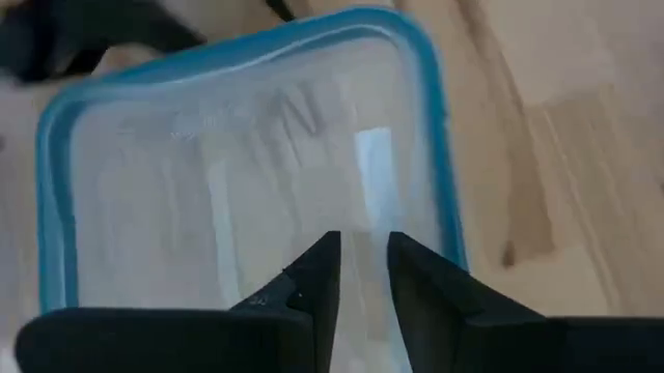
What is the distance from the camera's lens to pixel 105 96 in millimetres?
236

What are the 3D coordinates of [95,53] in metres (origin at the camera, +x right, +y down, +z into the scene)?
(-0.134, -0.077, 0.186)

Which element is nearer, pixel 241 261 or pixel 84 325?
pixel 84 325

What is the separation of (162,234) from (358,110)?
152mm

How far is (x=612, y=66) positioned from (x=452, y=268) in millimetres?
190

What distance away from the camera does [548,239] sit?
0.603 ft

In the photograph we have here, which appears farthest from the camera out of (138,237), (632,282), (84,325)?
(138,237)

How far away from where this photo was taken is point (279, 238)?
202 millimetres

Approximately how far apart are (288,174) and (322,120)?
0.04 metres

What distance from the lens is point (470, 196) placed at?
196 millimetres

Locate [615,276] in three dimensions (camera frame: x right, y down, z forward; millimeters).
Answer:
(147, 45, 174)

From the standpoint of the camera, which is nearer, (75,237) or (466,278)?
(466,278)

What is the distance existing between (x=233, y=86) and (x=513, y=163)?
17.6 centimetres

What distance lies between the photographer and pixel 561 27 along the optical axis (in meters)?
0.20

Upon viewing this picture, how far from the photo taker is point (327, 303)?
6.3cm

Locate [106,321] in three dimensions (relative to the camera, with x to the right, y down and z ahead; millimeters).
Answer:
(-26, 15, 37)

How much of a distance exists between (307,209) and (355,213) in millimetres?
29

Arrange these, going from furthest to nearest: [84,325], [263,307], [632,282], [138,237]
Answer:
1. [138,237]
2. [632,282]
3. [263,307]
4. [84,325]

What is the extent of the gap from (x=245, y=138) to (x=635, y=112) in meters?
0.22

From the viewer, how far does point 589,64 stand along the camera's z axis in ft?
0.62

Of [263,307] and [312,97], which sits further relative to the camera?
[312,97]

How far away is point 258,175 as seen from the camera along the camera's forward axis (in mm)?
208

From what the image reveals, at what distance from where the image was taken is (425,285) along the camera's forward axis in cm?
7.1
